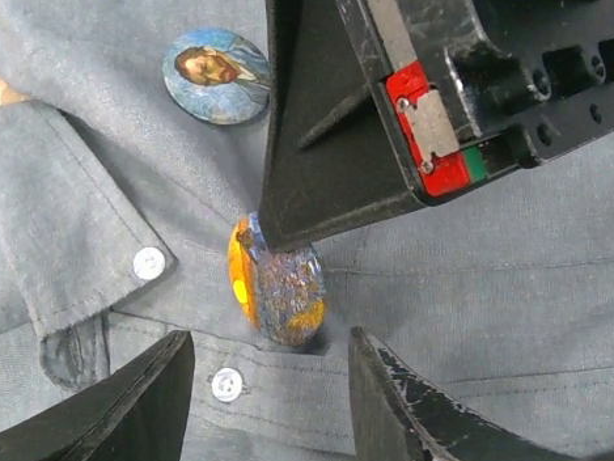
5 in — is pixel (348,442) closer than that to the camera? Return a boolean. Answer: False
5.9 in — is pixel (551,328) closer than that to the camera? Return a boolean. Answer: False
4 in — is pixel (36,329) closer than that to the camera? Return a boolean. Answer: False
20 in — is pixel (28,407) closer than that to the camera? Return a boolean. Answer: True
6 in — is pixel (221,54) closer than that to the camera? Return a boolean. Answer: False
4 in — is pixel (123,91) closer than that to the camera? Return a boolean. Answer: False
